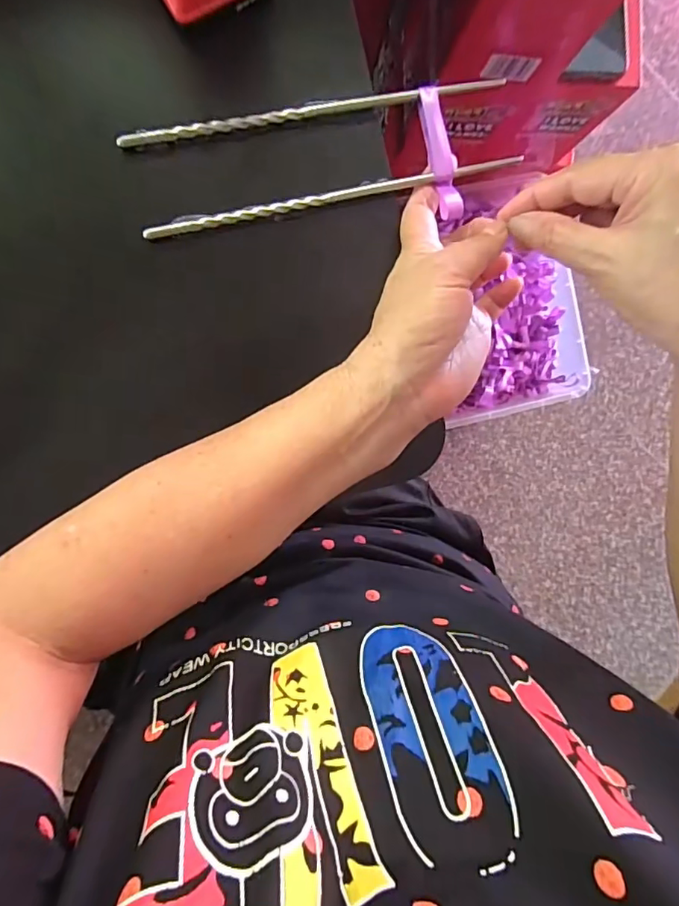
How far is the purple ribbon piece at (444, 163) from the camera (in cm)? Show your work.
Endpoints: (429, 87), (451, 222)
True span ≈ 8.1 cm
Apparent span = √((451 - 429)² + (222 - 87)²) = 137 px
Focal length ≈ 510 px
Depth = focal length × true span / apparent span = 510 × 8.1 / 137 = 30.2 cm
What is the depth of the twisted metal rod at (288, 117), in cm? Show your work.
Endpoints: (115, 143), (507, 82)
True span ≈ 22.5 cm
Apparent span = √((507 - 115)² + (143 - 82)²) = 397 px
Depth = focal length × true span / apparent span = 510 × 22.5 / 397 = 28.9 cm
